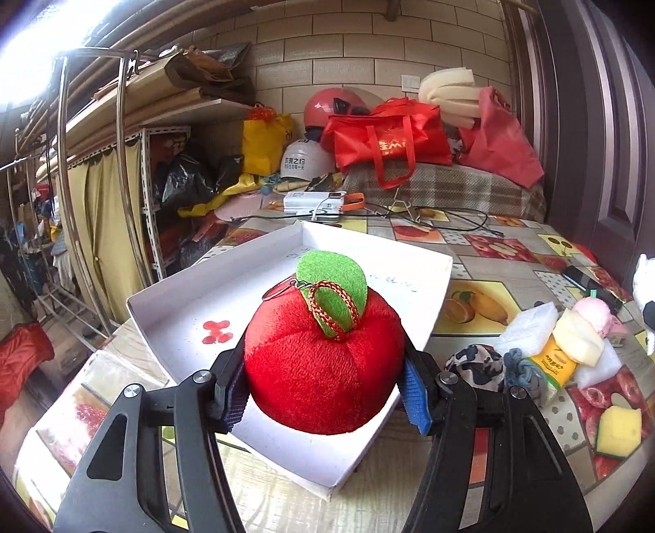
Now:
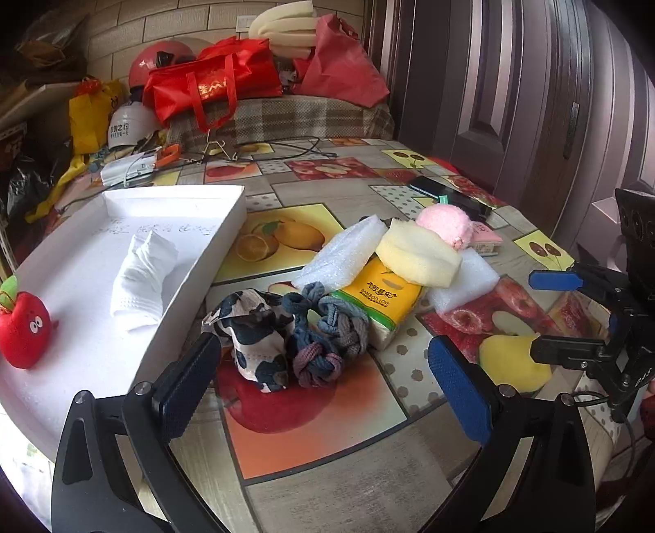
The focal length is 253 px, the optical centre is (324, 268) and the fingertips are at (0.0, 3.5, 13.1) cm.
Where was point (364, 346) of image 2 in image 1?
[541, 401]
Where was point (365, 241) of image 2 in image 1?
[548, 323]
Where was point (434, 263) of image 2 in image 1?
[591, 347]
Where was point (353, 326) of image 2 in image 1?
[539, 384]
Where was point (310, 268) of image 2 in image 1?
[510, 337]
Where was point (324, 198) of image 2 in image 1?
[502, 277]
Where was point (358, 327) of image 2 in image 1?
[541, 386]
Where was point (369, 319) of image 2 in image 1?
[547, 382]
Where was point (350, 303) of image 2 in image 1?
[538, 367]
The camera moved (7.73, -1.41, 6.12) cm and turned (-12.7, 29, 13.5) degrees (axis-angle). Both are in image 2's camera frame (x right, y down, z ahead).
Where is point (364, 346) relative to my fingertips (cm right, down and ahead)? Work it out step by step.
Match in image 1: (541, 401)
Lens distortion: too large to triangulate
Estimated depth ≈ 14.2 cm
Right of the camera ≈ 2.3 cm
Down from the camera ≈ 4.6 cm
Offset = (right, down, depth) − fingertips = (2.3, 4.6, 14.2) − (0.0, 3.5, 13.1) = (2.3, 1.1, 1.1) cm
Between the fingers? maybe
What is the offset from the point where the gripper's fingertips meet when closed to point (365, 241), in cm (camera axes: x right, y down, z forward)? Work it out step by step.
Match in image 1: (548, 323)
Lens distortion: too large to triangulate
Estimated depth ≈ 20.2 cm
Right of the camera = (x − centre x) × depth / focal length = (365 − 324) × 20.2 / 253 = 3.3 cm
Down from the camera = (y − centre y) × depth / focal length = (241 − 268) × 20.2 / 253 = -2.2 cm
Offset = (right, down, depth) − fingertips = (3.3, -2.2, 20.2) − (0.0, 3.5, 13.1) = (3.3, -5.7, 7.1) cm
Between the fingers? no
